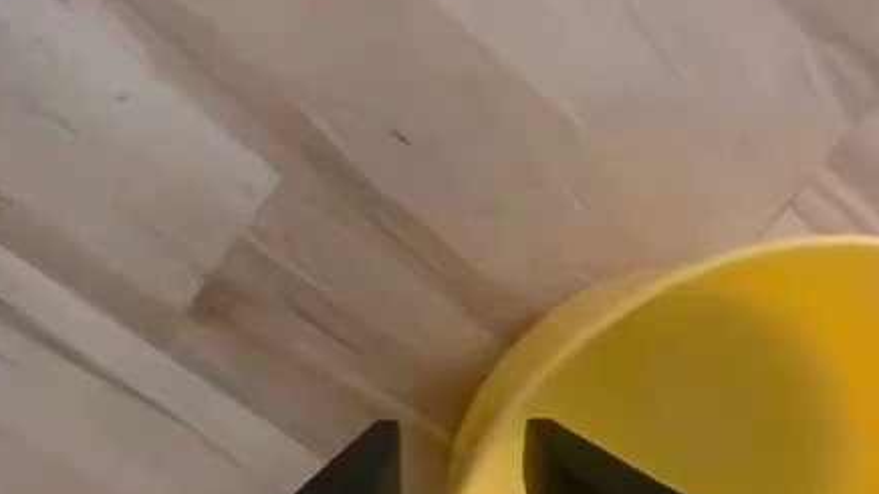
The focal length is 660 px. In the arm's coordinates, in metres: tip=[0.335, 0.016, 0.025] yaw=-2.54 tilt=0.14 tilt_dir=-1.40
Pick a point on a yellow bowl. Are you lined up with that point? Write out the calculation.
Yellow bowl: pixel (807, 378)
Going straight down, the gripper lands at: (445, 382)
Offset right in the image ≈ 0.082 m
Offset up in the image ≈ -0.001 m
Image right, in the arm's axes = (cos(yaw), sin(yaw)) = (cos(-2.54), sin(-2.54)) = (-0.824, -0.566)
Image up, in the arm's axes = (-sin(yaw), cos(yaw)) = (0.566, -0.824)
Move = offset right · image right + offset up · image up = 0.082 · (-0.824, -0.566) + (-0.001) · (0.566, -0.824) = (-0.068, -0.046) m
Target = tip + move = (0.335, 0.016) + (-0.068, -0.046) = (0.267, -0.030) m
Length of the move = √((-0.068)² + (-0.046)²) = 0.082 m
Lined up (within 0.02 m)? 0.082 ≥ 0.02, so no
